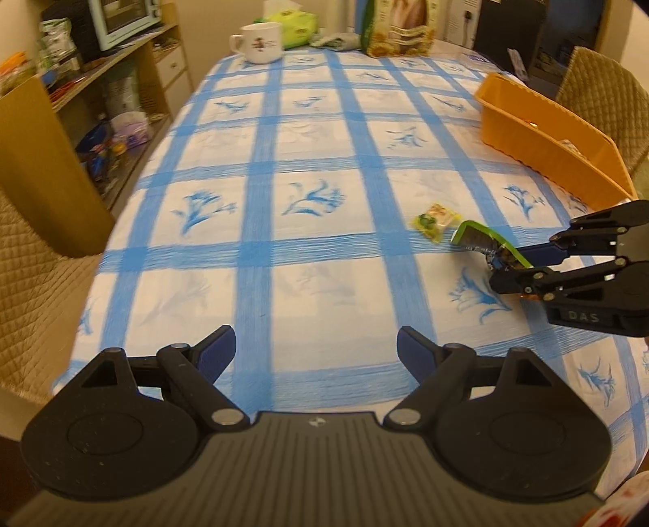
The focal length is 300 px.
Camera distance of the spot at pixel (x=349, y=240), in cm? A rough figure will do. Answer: 25
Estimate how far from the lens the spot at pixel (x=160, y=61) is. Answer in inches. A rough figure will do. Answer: 35
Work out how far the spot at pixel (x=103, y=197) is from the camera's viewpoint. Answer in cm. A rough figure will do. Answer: 72
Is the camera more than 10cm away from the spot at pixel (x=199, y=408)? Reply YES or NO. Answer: NO
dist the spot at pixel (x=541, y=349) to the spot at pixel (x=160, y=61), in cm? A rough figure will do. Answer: 137
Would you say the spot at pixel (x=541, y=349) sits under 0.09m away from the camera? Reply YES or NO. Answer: NO
